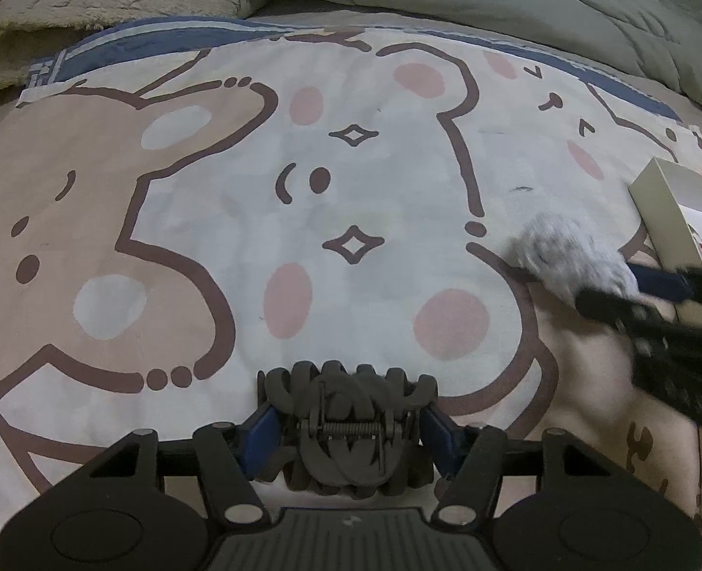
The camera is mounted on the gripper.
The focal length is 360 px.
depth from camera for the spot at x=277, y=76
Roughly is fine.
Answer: That's 29 centimetres.
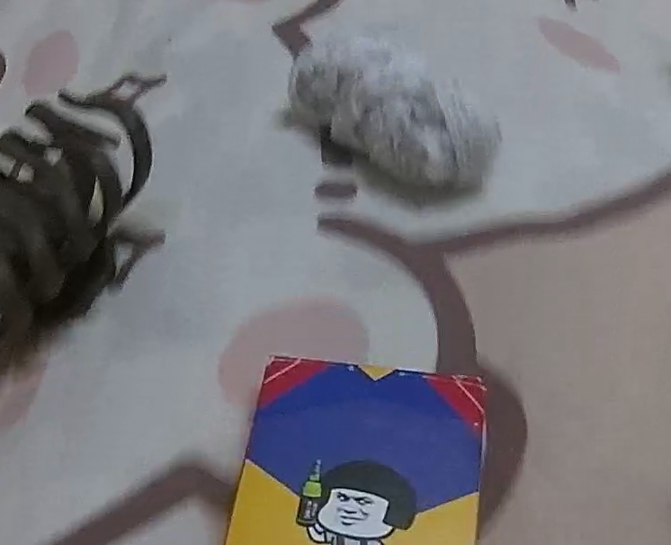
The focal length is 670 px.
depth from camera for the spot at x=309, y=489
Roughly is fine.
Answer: That's 14 centimetres.
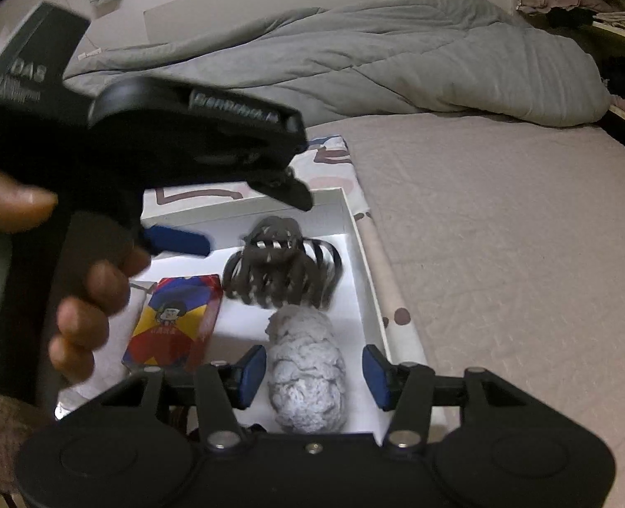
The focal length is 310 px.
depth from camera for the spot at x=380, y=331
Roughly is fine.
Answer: That's 16 centimetres.
